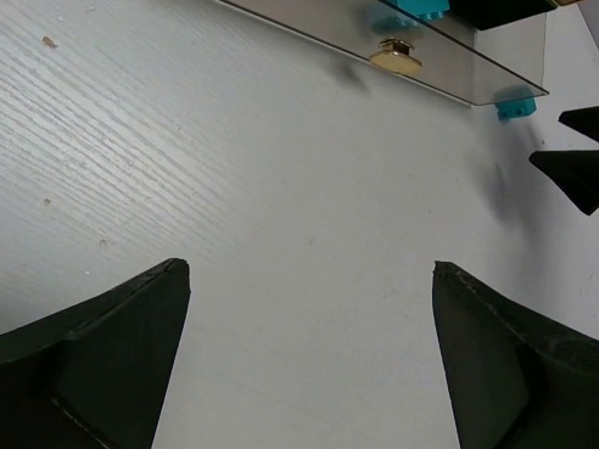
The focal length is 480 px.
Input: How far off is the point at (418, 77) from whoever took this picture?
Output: Estimated at 15.7 inches.
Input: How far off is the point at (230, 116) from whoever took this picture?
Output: Estimated at 12.1 inches.
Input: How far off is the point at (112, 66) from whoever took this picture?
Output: Estimated at 10.3 inches.
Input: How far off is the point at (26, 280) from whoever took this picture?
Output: Estimated at 9.5 inches.
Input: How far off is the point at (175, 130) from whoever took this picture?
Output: Estimated at 11.2 inches.
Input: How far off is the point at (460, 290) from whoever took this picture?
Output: Estimated at 4.5 inches.
